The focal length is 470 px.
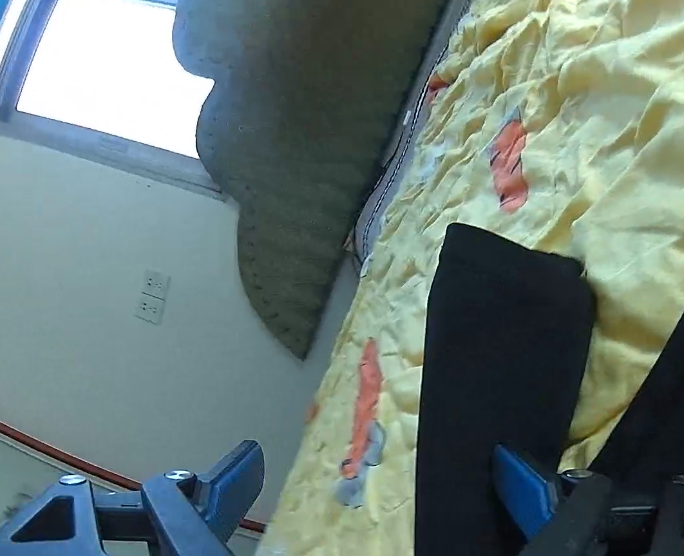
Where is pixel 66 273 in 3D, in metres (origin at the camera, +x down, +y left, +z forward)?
(-0.040, 0.948, 1.473)

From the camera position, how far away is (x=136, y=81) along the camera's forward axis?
4.613ft

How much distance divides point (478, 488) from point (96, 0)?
6.052 ft

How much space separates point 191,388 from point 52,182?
0.865 metres

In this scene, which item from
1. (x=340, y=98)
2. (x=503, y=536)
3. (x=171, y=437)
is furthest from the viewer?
(x=171, y=437)

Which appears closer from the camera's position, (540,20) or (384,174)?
(540,20)

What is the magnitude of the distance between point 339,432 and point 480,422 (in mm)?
424

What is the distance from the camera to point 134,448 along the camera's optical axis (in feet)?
5.274

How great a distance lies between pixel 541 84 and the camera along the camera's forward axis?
0.871ft

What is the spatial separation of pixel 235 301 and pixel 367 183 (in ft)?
1.789

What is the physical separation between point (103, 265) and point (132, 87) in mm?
595

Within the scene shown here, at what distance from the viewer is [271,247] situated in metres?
1.432

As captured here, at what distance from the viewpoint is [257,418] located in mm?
1587

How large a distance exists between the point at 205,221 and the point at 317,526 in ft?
3.815

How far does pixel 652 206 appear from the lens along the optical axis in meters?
0.137

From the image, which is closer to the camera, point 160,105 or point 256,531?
point 160,105

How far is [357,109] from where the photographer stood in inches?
53.10

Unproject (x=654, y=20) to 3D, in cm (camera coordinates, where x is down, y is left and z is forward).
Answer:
(-11.1, -12.3, 14.7)

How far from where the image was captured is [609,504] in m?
0.070

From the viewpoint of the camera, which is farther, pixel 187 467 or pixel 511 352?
pixel 187 467

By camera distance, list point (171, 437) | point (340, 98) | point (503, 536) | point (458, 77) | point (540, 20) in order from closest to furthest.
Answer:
point (503, 536) → point (540, 20) → point (458, 77) → point (340, 98) → point (171, 437)

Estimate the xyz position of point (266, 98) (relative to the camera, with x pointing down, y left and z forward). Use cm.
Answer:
(-52.8, 22.4, 133.8)

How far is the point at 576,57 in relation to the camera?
209mm
